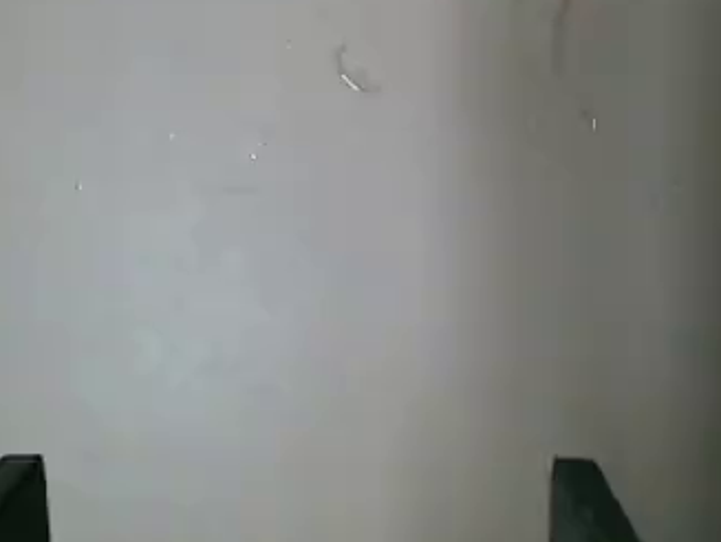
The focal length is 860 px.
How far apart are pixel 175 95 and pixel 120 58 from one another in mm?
45

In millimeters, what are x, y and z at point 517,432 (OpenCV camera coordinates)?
(112, 115, 627)

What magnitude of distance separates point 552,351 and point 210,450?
25.5 centimetres

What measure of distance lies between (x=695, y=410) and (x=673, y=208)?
0.487 ft

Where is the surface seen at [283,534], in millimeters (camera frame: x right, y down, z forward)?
(-57, 193, 648)

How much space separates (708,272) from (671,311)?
3.7 centimetres

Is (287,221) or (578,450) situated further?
(578,450)

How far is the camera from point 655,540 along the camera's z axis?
646 mm

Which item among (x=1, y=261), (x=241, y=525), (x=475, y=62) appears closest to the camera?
(x=475, y=62)

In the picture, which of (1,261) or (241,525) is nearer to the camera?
(1,261)

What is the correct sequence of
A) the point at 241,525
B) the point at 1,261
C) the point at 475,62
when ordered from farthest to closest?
the point at 241,525, the point at 1,261, the point at 475,62

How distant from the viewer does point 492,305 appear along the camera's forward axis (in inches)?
23.76

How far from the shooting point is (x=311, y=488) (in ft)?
2.096

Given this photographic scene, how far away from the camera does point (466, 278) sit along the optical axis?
599 mm

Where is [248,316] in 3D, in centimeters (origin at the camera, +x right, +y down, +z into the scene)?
(-7.9, 3.1, 60.8)

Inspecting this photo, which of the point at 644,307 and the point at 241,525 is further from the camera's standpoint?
the point at 241,525

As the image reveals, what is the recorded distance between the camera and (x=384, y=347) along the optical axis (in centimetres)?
61.2

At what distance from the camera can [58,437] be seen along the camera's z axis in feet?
2.074

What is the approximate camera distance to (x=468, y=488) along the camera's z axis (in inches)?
25.08

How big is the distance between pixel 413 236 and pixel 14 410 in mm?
316

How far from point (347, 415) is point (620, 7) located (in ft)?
1.110

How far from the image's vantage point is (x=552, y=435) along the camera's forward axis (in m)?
0.627

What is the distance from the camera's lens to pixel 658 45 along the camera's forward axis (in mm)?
558
